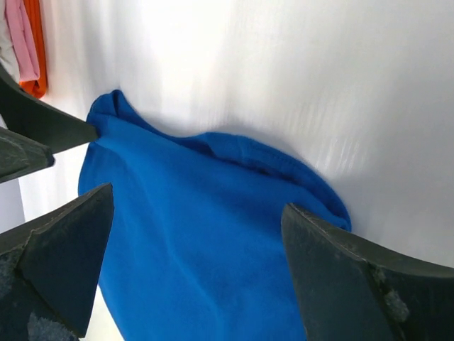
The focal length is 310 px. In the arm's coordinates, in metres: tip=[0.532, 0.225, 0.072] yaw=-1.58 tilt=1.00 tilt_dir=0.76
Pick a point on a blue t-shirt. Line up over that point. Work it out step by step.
Blue t-shirt: at (196, 280)
Going straight down, the gripper lands at: (249, 189)
Gap right in the image ≈ -0.031 m
Gap up in the image ≈ -0.070 m
Image right, in the arm's axes = (cos(yaw), sin(yaw)) = (cos(-1.58), sin(-1.58)) = (-0.009, -1.000)
Image up, in the arm's axes = (-sin(yaw), cos(yaw)) = (1.000, -0.009)
Move = gap right * image right + gap up * image up = -0.031 * (-0.009, -1.000) + (-0.070) * (1.000, -0.009) = (-0.070, 0.032) m
Target = tip + move = (0.532, 0.225) + (-0.070, 0.032) = (0.462, 0.257) m
Length of the move = sqrt((-0.070)^2 + 0.032^2) = 0.077 m
Lined up to begin with (within 0.02 m)? 0.077 >= 0.02, so no
